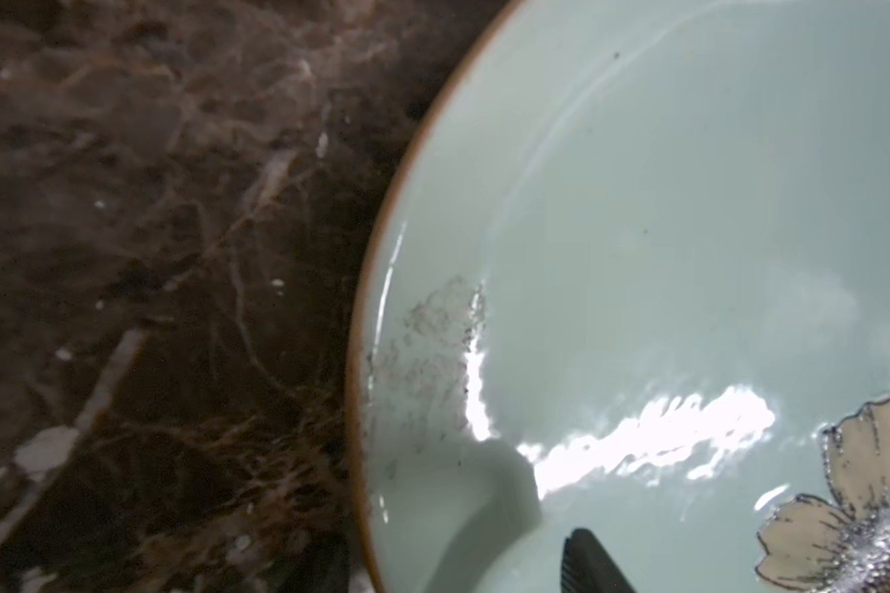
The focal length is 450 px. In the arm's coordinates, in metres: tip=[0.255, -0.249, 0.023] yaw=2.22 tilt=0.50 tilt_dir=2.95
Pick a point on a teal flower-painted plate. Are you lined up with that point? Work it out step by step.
Teal flower-painted plate: pixel (728, 331)
Going straight down, the gripper lands at: (448, 562)
Gap right in the image ≈ 0.073 m
Gap up in the image ≈ 0.041 m
Image right, in the arm's axes = (cos(yaw), sin(yaw)) = (cos(2.22), sin(2.22)) = (-0.605, 0.797)
Image up, in the arm's axes = (-sin(yaw), cos(yaw)) = (-0.797, -0.605)
Move = gap right × image right + gap up × image up = 0.073 × (-0.605, 0.797) + 0.041 × (-0.797, -0.605) = (-0.077, 0.033) m
Target = tip + move = (0.255, -0.249) + (-0.077, 0.033) = (0.178, -0.216) m
Distance to move = √((-0.077)² + 0.033²) = 0.084 m
Lined up (within 0.02 m)? 0.084 ≥ 0.02, so no
